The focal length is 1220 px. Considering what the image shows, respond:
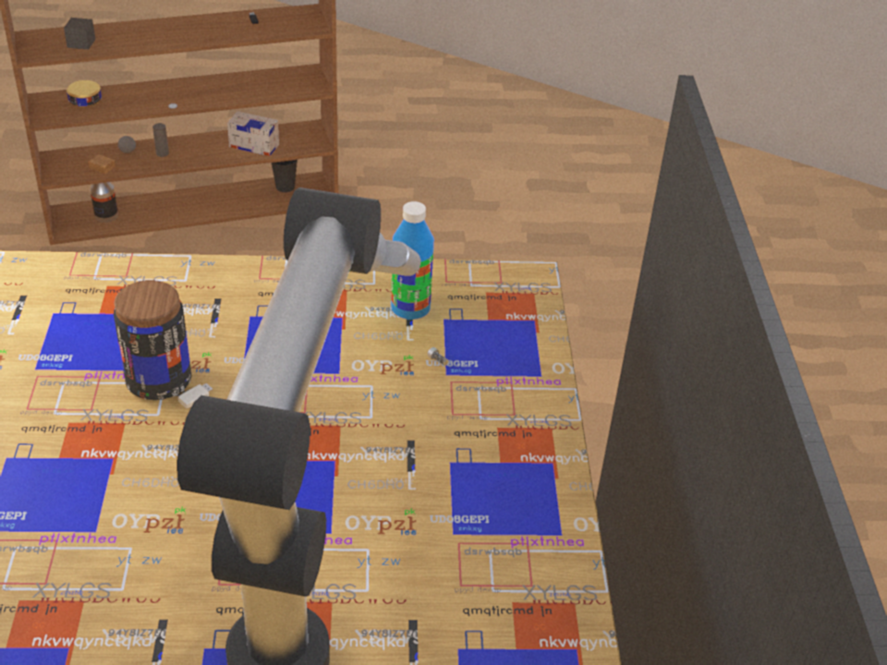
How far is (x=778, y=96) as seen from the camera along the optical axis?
372.5 cm

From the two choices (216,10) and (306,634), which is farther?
(216,10)

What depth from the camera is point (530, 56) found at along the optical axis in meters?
4.08

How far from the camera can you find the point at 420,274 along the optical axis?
5.499 feet

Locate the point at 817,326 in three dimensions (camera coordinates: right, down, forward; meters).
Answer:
(0.987, -0.016, 3.228)

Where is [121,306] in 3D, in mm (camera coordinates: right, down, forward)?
(-397, -32, 1506)

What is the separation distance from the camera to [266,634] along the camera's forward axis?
3.992ft

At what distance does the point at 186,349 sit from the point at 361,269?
0.35 metres

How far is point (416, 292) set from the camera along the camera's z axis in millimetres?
1694

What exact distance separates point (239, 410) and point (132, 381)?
604 mm

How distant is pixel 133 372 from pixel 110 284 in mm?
250

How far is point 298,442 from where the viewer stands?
1017 millimetres

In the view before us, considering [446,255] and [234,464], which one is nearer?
[234,464]

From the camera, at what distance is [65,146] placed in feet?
12.13

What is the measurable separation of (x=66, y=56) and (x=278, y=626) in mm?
2188

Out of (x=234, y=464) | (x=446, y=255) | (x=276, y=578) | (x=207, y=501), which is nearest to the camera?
(x=234, y=464)

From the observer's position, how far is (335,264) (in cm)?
124.8

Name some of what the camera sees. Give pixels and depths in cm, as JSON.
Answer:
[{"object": "jar", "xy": [152, 340], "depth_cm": 150.9}, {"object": "bottle", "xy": [419, 285], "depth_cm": 168.8}]
